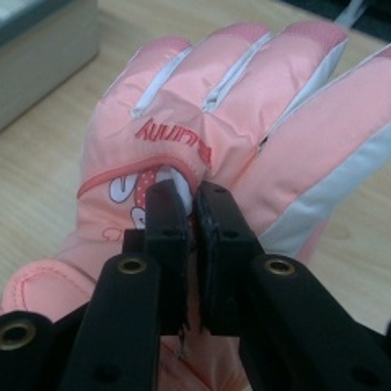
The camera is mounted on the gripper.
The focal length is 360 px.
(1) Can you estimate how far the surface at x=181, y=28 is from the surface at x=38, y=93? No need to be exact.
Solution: 178 millimetres
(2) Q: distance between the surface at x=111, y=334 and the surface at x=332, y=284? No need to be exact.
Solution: 231 millimetres
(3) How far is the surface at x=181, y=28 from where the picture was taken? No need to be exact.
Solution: 386 millimetres
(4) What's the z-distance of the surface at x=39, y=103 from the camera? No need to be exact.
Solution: 305 millimetres
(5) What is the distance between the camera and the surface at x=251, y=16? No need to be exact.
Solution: 412 millimetres
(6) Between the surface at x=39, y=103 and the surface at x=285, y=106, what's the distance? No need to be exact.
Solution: 252 millimetres
